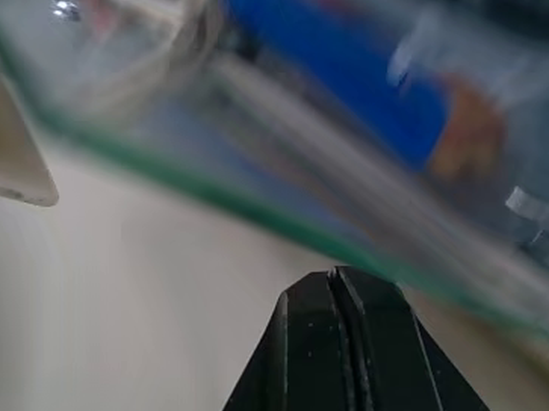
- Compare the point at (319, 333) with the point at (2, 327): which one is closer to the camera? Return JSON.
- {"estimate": "point at (319, 333)"}
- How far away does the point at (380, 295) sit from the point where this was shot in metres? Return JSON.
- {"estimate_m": 0.078}
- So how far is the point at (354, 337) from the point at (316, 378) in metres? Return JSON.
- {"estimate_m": 0.008}
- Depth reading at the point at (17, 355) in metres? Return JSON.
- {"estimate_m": 0.189}
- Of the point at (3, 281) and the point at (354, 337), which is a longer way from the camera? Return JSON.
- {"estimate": "point at (3, 281)"}
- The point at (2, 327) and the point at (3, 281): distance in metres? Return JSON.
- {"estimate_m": 0.025}
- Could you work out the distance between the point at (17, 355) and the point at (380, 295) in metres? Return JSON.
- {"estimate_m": 0.150}
